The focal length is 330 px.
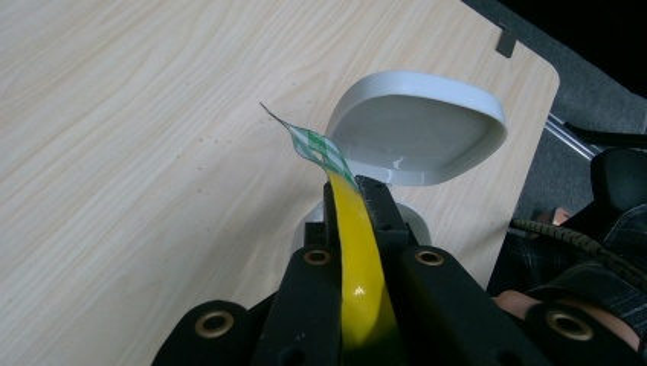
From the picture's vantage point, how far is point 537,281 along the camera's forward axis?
1.343 ft

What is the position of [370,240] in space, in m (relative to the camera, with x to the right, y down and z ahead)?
(0.011, 0.013, 0.076)

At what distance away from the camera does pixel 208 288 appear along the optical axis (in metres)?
0.246

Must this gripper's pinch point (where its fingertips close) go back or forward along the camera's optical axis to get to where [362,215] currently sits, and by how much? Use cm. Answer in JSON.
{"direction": "back", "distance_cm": 3.0}

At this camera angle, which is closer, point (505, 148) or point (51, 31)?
point (51, 31)

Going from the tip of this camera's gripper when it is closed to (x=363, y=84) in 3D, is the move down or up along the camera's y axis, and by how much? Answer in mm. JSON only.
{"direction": "up", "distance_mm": 46}

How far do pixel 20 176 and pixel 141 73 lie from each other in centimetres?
11.9

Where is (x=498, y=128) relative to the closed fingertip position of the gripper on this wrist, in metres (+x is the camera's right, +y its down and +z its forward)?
(0.063, -0.030, 0.024)

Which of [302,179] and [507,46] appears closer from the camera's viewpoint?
[302,179]

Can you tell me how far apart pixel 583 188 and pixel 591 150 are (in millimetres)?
157

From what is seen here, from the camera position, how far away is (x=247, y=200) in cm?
27.3

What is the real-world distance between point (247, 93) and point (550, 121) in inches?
51.69

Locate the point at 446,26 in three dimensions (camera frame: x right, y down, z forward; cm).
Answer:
(14.6, -18.6, 39.2)

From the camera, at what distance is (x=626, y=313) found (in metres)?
0.187

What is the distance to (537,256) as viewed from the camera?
1.404ft

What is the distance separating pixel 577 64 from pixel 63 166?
5.788ft

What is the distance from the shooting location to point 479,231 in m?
0.316

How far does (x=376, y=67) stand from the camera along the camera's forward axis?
34.8cm

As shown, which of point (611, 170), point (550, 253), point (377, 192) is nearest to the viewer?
point (377, 192)

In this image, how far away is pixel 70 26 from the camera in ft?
0.934

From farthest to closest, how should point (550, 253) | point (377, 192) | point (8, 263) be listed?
point (550, 253) > point (8, 263) > point (377, 192)

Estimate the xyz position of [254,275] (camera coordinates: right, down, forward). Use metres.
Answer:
(-0.054, 0.071, 0.256)

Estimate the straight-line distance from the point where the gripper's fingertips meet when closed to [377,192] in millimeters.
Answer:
10

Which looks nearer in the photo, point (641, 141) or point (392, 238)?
point (392, 238)

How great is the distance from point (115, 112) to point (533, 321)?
310 mm

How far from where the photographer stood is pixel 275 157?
29.1 centimetres

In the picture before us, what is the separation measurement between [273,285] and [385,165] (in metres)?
0.136
